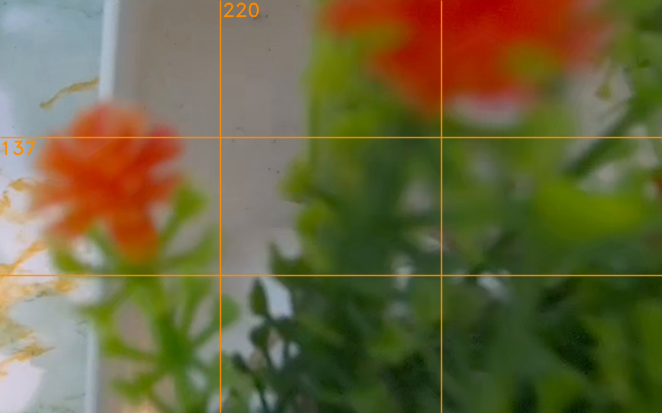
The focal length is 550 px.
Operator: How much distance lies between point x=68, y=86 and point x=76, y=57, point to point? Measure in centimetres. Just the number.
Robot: 0.8
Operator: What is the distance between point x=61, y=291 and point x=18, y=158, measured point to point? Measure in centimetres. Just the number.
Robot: 3.8
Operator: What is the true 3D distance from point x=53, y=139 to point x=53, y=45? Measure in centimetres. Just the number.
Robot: 2.6
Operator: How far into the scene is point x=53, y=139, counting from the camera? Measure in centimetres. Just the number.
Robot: 13.8
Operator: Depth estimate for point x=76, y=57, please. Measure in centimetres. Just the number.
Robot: 14.5
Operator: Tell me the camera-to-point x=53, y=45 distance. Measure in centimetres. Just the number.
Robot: 14.2
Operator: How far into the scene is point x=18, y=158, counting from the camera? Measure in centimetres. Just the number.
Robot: 13.9
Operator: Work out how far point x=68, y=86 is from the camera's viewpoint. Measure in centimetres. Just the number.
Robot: 14.4
